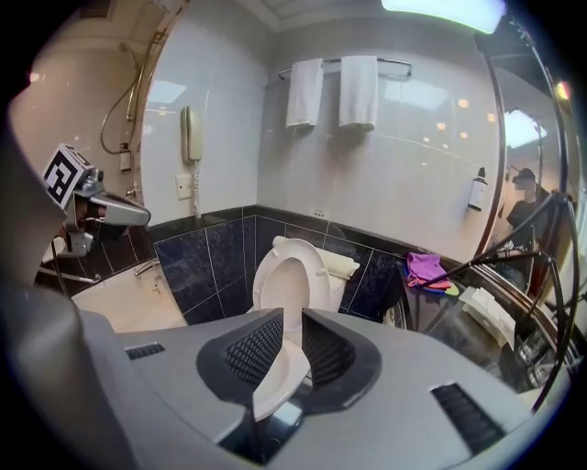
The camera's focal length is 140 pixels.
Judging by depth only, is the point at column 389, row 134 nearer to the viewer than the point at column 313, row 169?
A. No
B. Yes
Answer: B
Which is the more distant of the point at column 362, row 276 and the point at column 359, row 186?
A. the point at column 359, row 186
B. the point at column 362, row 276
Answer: B
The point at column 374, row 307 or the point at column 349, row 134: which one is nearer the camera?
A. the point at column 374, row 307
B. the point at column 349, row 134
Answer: B
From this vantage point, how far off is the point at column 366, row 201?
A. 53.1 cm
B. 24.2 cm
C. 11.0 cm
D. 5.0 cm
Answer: A
